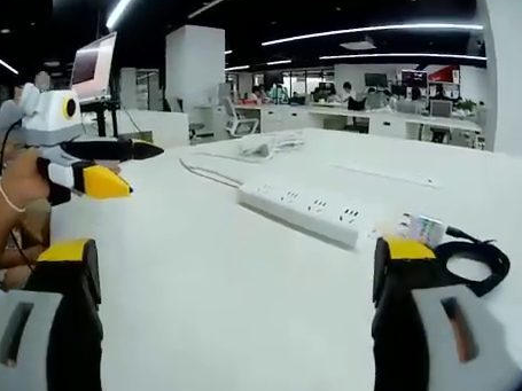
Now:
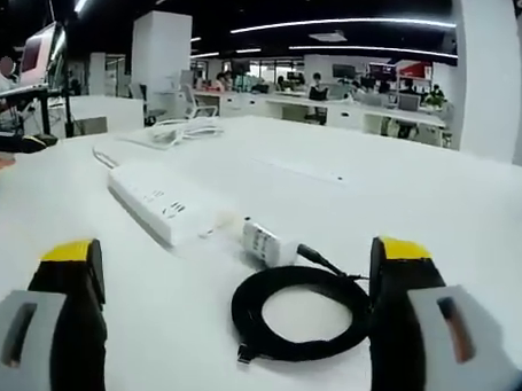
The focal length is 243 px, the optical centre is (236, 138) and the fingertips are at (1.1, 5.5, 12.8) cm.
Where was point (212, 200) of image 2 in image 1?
[365, 205]
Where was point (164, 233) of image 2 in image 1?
[346, 237]
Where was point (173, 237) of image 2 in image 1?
[357, 240]
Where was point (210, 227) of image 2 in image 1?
[372, 227]
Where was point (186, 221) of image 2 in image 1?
[362, 224]
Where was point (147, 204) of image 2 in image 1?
[316, 214]
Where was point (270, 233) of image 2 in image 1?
[435, 220]
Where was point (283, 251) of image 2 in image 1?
[443, 232]
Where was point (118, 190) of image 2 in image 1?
[259, 205]
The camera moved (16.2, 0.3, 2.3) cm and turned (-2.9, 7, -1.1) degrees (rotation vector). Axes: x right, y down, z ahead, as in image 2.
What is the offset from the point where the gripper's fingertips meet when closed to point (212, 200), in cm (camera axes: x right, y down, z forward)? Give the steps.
Same point in image 1: (365, 205)
Lens distortion: too large to triangulate
Estimated depth ≈ 27.5 cm
Right of the camera ≈ -2.8 cm
Down from the camera ≈ 7.2 cm
Offset = (right, down, depth) − fingertips = (-2.8, 7.2, 27.5) − (1.1, 5.5, 12.8) = (-3.9, 1.7, 14.7) cm
Between the fingers? no
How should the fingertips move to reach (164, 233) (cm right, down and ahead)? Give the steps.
Same point in image 1: (346, 237)
Lens distortion: too large to triangulate
Estimated depth ≈ 22.8 cm
Right of the camera ≈ -7.4 cm
Down from the camera ≈ 9.8 cm
Offset = (right, down, depth) − fingertips = (-7.4, 9.8, 22.8) − (1.1, 5.5, 12.8) = (-8.5, 4.3, 10.0) cm
Between the fingers? no
